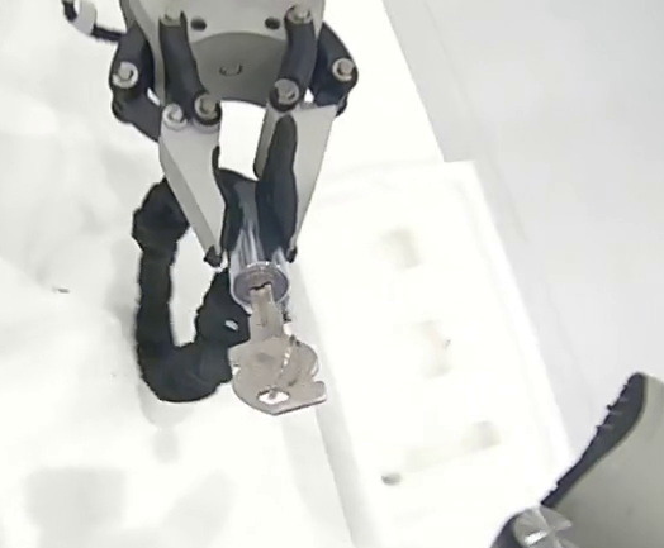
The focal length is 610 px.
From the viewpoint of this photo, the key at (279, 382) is 18.9 centimetres away.
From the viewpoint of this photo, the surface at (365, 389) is 49.0 centimetres away.
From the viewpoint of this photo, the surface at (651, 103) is 189.4 centimetres away.
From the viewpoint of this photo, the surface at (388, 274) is 53.8 centimetres away.
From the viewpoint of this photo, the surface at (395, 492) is 47.1 centimetres away.
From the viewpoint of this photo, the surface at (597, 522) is 8.1 centimetres away.
